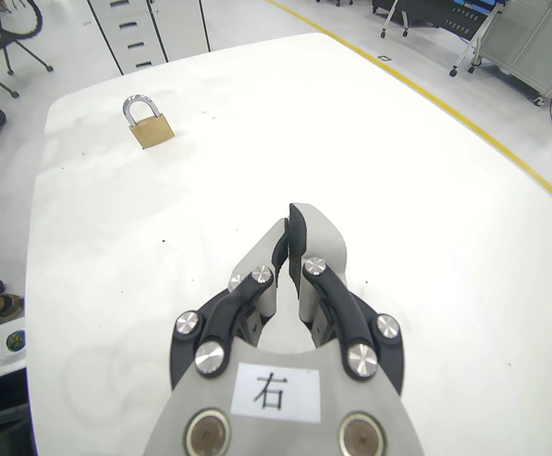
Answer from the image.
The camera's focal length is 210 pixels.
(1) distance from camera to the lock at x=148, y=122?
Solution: 26.7 cm.
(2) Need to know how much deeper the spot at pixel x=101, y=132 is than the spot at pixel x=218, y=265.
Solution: 12.0 cm.
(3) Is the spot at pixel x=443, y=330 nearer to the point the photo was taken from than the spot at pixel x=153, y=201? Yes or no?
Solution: Yes.
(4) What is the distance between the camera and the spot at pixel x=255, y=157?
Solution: 26.8 cm.
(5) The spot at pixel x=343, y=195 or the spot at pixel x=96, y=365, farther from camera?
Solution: The spot at pixel x=343, y=195.
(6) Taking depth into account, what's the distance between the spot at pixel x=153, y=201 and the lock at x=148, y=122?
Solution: 11.3 cm.
